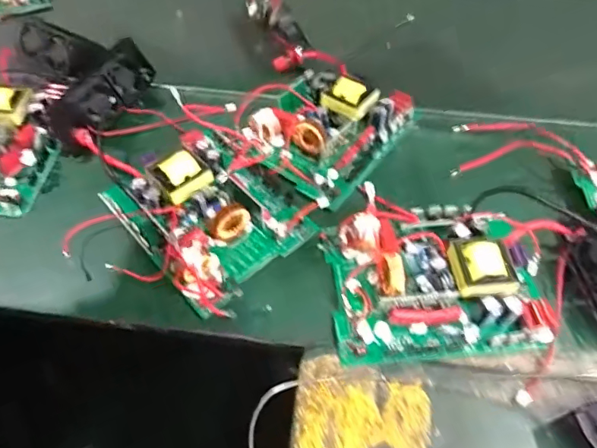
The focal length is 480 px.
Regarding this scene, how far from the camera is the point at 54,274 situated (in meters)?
0.41

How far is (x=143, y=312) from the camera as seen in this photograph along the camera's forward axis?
1.266 feet

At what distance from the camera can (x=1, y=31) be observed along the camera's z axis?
62.9cm

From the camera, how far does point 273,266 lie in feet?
1.34

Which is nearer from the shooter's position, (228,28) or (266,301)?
(266,301)

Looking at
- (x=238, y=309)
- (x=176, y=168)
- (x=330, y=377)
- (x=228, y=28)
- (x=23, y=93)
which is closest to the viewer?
(x=330, y=377)

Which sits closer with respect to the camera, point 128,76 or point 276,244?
point 276,244

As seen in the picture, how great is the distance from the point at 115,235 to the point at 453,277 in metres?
0.29

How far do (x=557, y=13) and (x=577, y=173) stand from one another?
1.424ft

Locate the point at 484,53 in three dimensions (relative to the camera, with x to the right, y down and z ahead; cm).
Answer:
(30.2, -27.7, 77.9)

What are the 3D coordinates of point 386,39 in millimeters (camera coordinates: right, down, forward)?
(143, -300, 776)

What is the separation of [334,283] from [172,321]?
13.4 cm

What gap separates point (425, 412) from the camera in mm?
340

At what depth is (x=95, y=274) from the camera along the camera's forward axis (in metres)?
0.41

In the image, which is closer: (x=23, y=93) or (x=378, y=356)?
(x=378, y=356)

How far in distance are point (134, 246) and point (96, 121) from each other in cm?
14.6

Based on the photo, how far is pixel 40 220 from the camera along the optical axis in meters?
0.44

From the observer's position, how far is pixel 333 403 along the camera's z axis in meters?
0.34

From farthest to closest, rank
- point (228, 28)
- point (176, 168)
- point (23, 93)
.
point (228, 28) > point (23, 93) > point (176, 168)

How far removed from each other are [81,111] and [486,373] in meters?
0.43

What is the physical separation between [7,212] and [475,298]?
16.55 inches

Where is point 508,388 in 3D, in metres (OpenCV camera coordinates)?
(0.153, 0.120, 0.349)

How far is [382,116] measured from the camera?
48.5 cm
